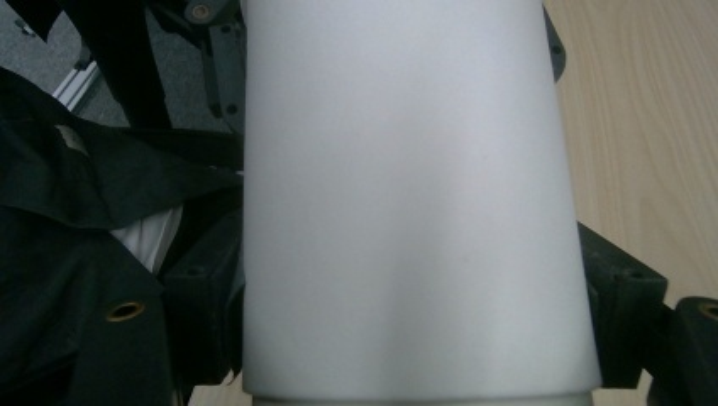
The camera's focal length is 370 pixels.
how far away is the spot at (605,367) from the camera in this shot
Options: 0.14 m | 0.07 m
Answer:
0.07 m
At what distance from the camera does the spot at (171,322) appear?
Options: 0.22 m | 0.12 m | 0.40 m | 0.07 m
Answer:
0.07 m
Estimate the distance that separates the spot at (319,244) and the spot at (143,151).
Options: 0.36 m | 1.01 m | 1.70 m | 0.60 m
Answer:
0.36 m
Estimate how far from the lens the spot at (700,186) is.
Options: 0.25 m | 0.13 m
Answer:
0.25 m
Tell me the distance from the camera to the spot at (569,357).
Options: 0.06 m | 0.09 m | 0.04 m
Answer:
0.06 m
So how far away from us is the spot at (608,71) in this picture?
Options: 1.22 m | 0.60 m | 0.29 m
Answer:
0.29 m
